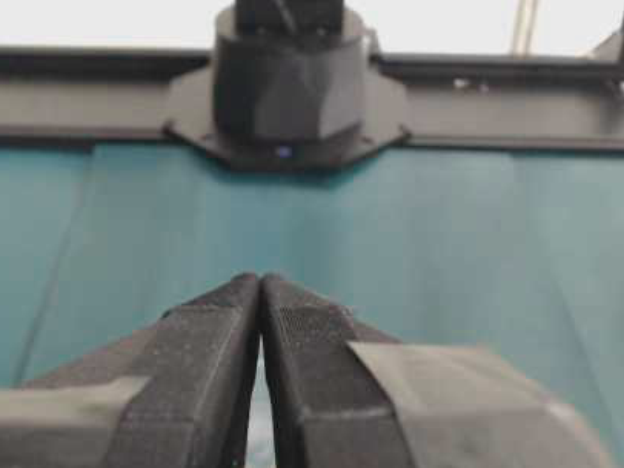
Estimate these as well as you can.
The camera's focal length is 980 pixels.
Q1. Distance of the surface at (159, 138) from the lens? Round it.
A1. about 75 centimetres

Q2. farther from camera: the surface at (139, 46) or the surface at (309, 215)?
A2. the surface at (139, 46)

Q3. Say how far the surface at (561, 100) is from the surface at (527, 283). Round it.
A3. about 27 centimetres

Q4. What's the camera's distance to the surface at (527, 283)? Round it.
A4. about 61 centimetres

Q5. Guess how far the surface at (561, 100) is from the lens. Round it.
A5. about 83 centimetres

